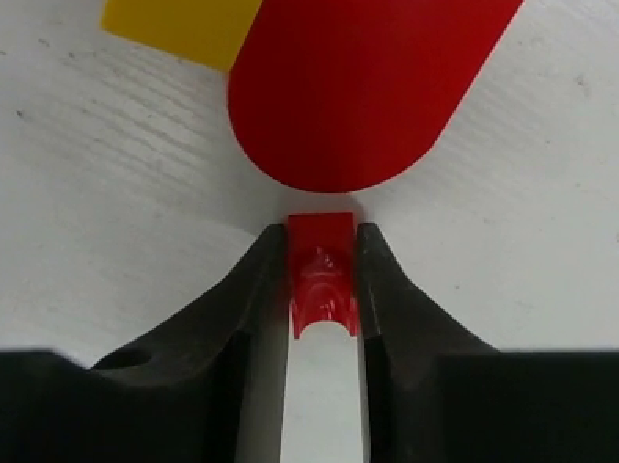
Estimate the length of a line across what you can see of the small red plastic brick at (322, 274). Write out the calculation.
True size ≈ 2.4 cm
Edges: (321, 213), (323, 320)
Size in the image = √((323 - 321)² + (320 - 213)²) = 107 px
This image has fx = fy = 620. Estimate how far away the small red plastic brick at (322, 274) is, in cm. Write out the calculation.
Distance from the camera = focal length · true size / size in the image = 620 · 2.4 / 107 = 13.9 cm
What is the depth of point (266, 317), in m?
0.090
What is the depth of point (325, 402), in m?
0.180
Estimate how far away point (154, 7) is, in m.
0.081
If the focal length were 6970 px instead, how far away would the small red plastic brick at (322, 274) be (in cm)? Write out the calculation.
Distance from the camera = focal length · true size / size in the image = 6970 · 2.4 / 107 = 156.3 cm
